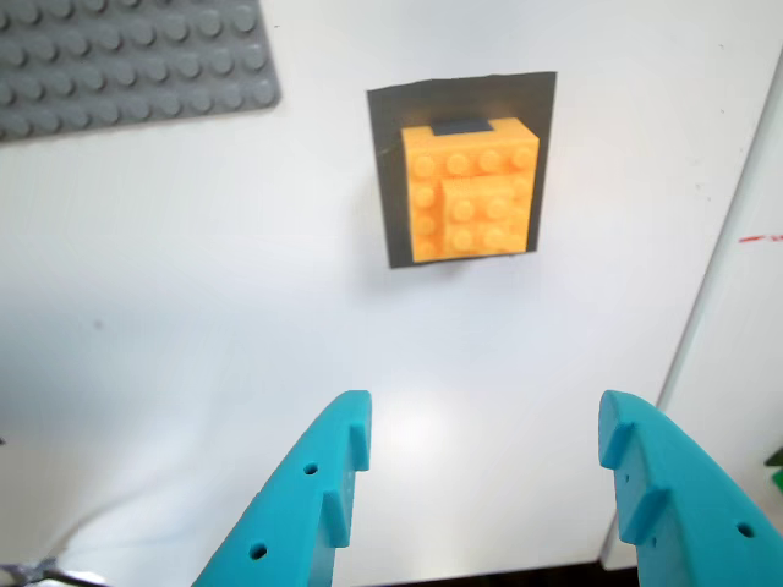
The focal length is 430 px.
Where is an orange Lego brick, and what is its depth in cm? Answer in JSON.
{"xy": [471, 180], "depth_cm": 9.9}
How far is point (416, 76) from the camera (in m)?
0.105
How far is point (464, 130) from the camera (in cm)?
10.4
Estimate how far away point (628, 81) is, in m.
0.108
